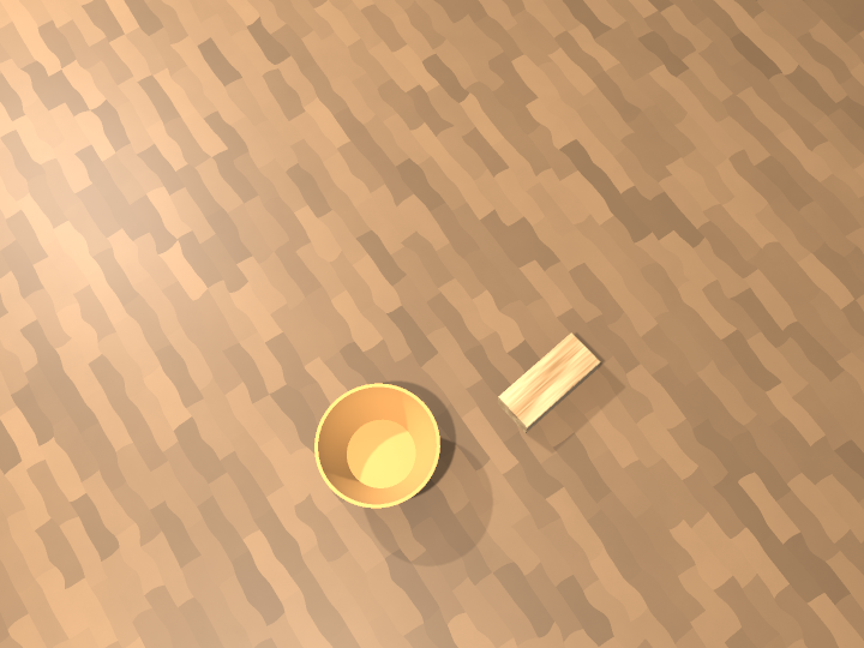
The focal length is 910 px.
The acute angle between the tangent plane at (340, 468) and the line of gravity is 27 degrees.
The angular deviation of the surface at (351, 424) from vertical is 28 degrees.
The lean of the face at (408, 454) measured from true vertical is 89 degrees.
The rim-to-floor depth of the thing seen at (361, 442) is 3.2 centimeters.
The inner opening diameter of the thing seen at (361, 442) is 7.8 centimeters.
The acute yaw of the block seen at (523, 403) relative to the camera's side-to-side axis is 41 degrees.
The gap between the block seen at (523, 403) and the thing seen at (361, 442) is 5.2 centimeters.
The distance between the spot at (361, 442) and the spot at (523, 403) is 11.4 centimeters.
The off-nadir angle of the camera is 19 degrees.
